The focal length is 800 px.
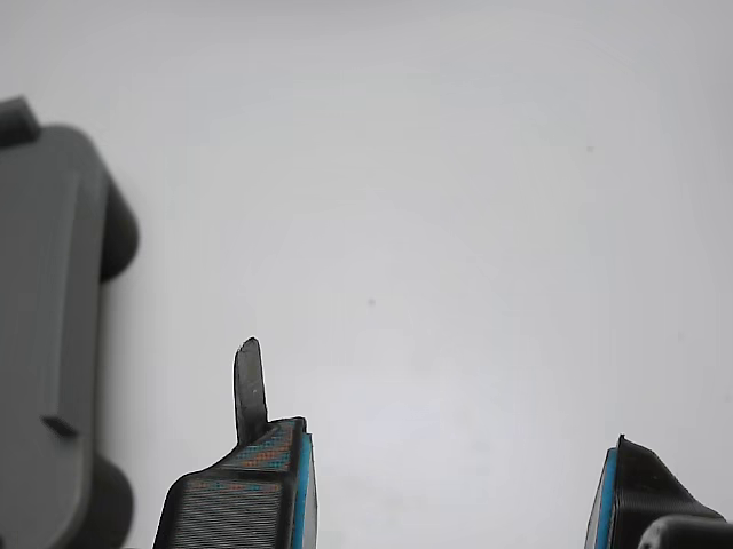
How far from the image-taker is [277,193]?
1.084 ft

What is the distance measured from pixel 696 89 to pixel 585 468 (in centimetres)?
19.6

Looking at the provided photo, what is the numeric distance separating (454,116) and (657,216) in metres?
0.10

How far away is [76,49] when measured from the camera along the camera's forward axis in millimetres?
378

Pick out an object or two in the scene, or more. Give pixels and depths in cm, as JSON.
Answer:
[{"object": "light gray box", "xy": [47, 343], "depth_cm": 23.1}]

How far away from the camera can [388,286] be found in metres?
0.31

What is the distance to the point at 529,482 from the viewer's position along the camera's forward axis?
0.901ft

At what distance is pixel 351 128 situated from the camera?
0.34 m

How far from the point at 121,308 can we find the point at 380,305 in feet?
0.35

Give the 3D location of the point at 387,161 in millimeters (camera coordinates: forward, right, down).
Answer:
(334, 3, -56)

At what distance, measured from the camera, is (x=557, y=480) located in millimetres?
274

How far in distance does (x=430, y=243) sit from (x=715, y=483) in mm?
151

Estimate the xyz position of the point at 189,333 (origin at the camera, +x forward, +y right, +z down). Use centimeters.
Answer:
(30.6, -7.5, 1.6)

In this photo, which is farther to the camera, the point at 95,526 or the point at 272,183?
the point at 272,183

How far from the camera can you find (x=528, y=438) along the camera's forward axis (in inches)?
11.07

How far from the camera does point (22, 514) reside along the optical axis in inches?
8.88
